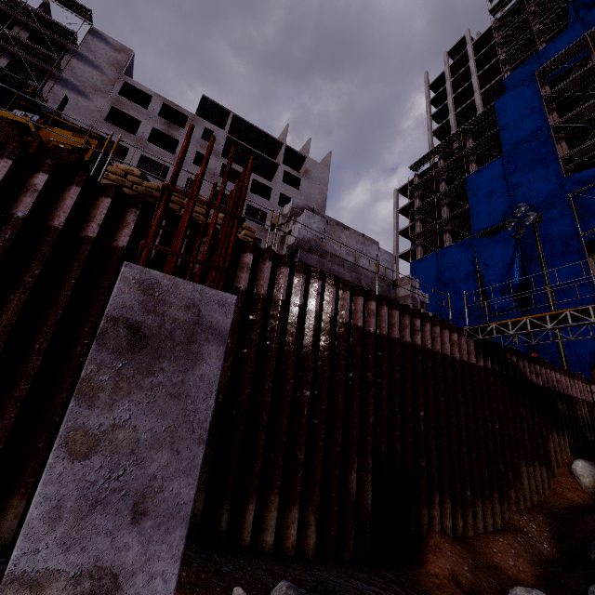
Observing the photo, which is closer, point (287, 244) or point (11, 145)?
point (11, 145)

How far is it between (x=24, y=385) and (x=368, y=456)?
6.98m

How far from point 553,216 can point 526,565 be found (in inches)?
1080

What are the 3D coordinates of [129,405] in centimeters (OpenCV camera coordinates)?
(-76, 49, 135)

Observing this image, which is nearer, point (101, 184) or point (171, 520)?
point (171, 520)

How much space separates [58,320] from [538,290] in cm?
3090

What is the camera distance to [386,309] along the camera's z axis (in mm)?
9039

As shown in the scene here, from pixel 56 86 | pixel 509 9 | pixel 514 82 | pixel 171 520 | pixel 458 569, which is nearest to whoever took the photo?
pixel 171 520

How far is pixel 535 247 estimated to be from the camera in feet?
84.4

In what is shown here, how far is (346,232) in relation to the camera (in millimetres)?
10086

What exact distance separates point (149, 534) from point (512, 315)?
3106 centimetres

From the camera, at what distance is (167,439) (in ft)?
4.55

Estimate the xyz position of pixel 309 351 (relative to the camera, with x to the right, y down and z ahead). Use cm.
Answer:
(28, 132, 723)

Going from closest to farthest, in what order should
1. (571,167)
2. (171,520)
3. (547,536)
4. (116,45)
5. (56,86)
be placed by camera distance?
(171,520)
(547,536)
(571,167)
(56,86)
(116,45)

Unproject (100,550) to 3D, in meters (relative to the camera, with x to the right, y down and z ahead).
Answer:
(-0.77, 1.00, 1.17)

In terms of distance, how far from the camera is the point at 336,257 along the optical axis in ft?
31.2

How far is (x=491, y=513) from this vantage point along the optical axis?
29.8ft

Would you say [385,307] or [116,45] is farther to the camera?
[116,45]

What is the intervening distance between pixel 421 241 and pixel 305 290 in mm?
36949

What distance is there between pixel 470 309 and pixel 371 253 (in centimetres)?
2366

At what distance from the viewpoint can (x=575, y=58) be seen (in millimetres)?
29156

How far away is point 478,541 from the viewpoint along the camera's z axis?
26.7 feet

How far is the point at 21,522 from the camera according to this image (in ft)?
13.4
